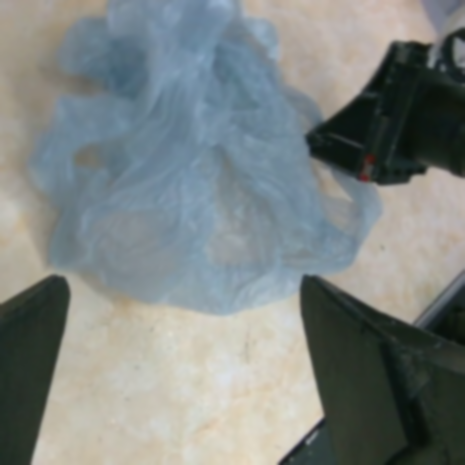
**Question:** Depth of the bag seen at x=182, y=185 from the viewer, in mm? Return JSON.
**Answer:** {"answer_mm": 299}

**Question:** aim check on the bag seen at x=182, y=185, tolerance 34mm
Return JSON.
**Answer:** {"answer": false}

